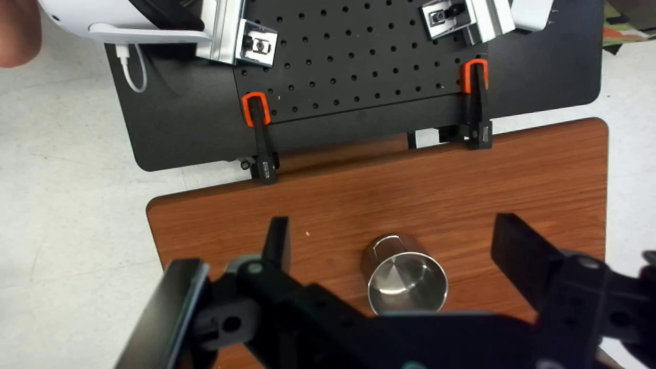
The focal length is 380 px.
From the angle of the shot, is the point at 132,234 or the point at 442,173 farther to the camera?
the point at 132,234

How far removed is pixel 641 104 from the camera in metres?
1.28

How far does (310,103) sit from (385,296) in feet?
0.87

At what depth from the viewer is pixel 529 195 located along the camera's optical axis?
1.638ft

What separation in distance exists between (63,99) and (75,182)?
0.811ft

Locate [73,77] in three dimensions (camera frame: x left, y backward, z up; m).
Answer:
(0.726, -1.073, 0.310)

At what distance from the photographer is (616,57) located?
123.3 cm

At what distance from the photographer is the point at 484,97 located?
1.427 ft

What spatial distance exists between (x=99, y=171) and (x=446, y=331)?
127.4cm

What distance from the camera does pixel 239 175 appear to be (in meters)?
1.17

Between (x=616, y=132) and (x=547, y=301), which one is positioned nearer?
(x=547, y=301)

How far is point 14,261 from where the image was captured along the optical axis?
119.1 centimetres

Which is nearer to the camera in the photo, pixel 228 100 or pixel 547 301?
pixel 547 301

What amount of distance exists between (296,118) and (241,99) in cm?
6.7

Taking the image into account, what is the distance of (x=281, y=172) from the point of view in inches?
18.72

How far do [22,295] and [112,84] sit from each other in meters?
0.76

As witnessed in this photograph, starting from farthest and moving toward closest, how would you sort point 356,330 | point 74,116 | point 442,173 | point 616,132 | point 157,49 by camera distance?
point 616,132 → point 74,116 → point 442,173 → point 157,49 → point 356,330

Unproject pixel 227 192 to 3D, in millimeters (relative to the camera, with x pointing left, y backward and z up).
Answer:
(123, -460, -8)

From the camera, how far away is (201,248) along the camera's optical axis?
0.47m

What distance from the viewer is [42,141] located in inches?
43.57

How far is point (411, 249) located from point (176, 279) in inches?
14.13

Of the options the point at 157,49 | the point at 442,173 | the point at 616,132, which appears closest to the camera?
the point at 157,49

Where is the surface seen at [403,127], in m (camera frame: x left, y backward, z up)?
(-0.094, -0.475, 0.073)
